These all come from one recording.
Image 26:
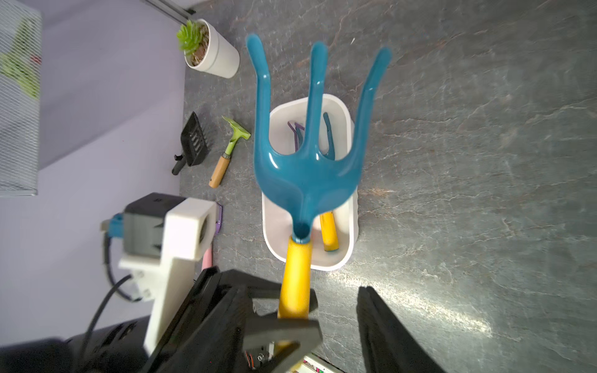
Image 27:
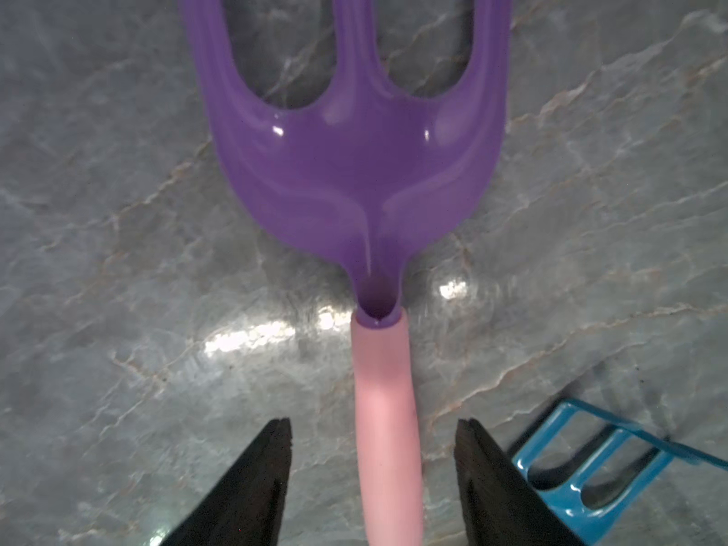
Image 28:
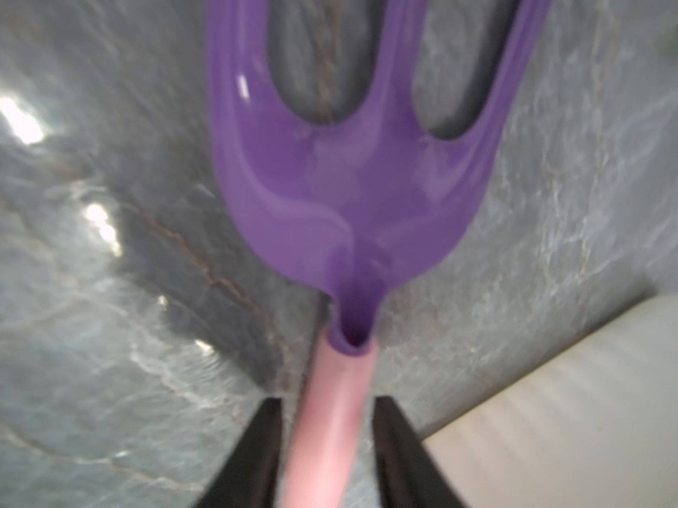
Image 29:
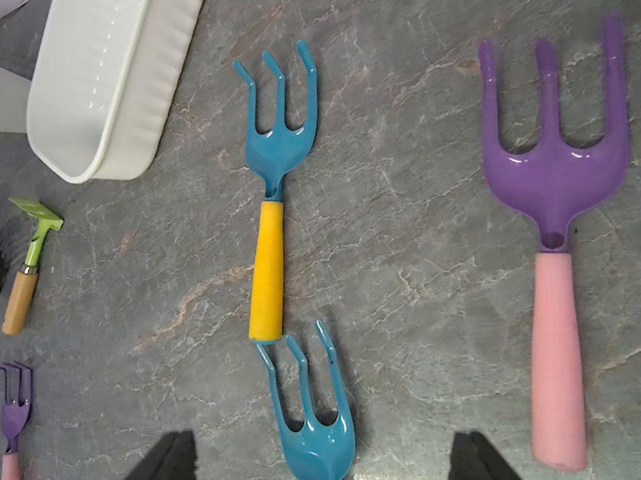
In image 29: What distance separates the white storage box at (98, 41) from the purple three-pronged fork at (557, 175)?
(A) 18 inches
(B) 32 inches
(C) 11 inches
(A) 18 inches
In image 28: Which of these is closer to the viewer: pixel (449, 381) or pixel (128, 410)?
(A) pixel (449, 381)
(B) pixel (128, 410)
(B) pixel (128, 410)
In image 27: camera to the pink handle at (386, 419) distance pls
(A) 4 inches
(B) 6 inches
(A) 4 inches
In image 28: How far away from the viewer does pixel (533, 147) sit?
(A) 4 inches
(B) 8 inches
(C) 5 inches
(A) 4 inches
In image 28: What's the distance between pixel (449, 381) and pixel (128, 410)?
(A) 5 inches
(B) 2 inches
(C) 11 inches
(A) 5 inches
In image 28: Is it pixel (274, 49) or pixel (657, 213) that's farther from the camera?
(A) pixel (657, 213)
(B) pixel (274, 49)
(A) pixel (657, 213)
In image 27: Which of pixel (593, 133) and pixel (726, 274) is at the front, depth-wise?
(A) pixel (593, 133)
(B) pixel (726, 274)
(A) pixel (593, 133)
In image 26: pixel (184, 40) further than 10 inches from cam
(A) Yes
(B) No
(A) Yes
